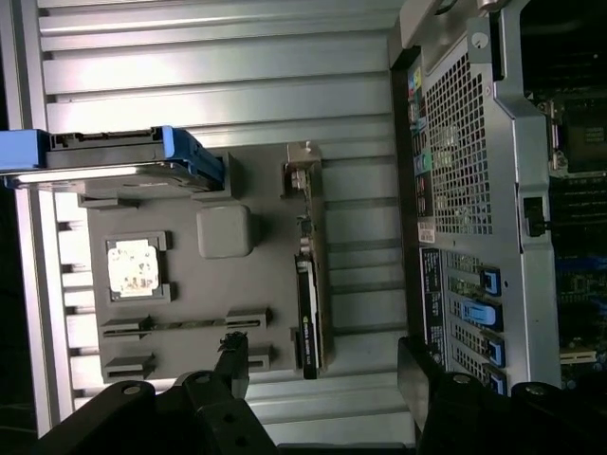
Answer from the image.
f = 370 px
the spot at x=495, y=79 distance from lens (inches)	7.8
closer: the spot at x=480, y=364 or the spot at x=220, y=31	spot at x=480, y=364
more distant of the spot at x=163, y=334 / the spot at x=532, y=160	spot at x=163, y=334
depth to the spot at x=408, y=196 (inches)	13.1
